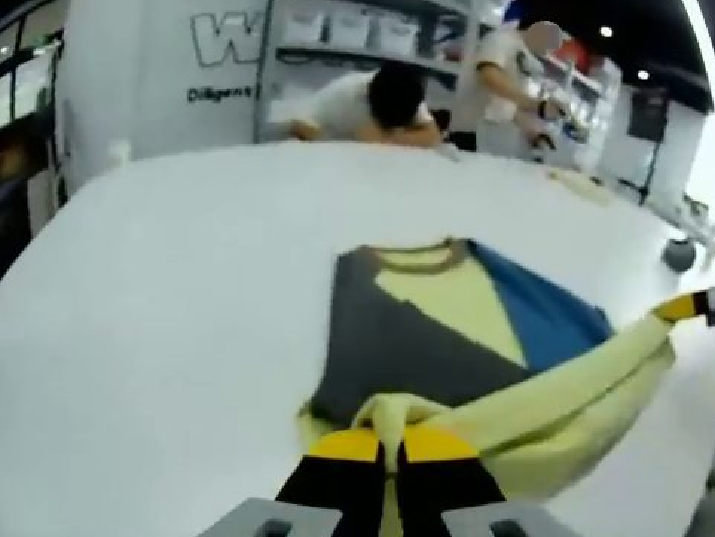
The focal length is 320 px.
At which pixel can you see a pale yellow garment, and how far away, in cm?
(425, 287), 32.6 cm

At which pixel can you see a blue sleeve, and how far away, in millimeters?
[544,320], 291 millimeters

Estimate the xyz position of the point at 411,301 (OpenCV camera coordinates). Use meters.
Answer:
(0.052, 0.031, 0.302)

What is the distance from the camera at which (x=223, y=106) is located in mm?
2175

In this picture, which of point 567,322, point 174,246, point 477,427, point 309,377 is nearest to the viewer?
point 477,427

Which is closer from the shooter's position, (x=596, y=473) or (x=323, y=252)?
(x=596, y=473)

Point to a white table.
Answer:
(143,317)

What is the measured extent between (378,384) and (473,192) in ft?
1.964

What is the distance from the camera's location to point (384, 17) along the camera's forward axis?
219.5 centimetres

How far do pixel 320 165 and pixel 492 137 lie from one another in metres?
1.027

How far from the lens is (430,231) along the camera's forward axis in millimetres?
460

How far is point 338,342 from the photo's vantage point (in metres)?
0.244

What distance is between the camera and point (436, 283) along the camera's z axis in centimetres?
33.7

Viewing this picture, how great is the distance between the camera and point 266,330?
0.837 ft

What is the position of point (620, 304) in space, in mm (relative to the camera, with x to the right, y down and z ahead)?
(381, 46, 341)

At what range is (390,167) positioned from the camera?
78.9 centimetres

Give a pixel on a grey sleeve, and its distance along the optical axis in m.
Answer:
(396, 354), 0.240 m

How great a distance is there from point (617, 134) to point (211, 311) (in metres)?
5.470

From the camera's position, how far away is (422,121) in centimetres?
116.5

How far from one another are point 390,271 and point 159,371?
0.251 m

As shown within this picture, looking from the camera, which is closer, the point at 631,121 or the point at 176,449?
the point at 176,449
